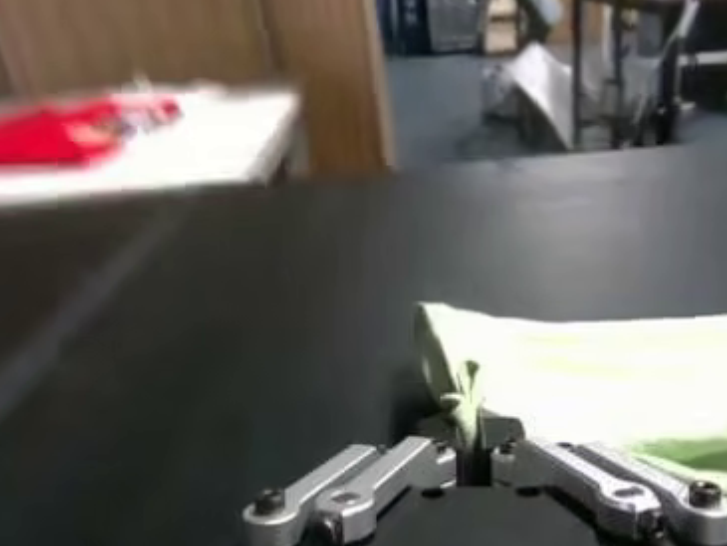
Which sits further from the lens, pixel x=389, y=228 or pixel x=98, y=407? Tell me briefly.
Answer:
Of pixel x=98, y=407 and pixel x=389, y=228, the camera is farther from pixel x=389, y=228.
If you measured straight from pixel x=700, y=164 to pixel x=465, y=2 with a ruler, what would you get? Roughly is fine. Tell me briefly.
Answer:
The actual distance between pixel x=700, y=164 and pixel x=465, y=2 is close to 593 centimeters.
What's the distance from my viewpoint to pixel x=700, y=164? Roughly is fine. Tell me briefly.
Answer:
The z-distance from the camera to pixel x=700, y=164 is 50 centimeters.
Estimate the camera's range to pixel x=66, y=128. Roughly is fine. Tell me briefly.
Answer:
Relative to the camera, pixel x=66, y=128 sits at a depth of 80 centimeters.
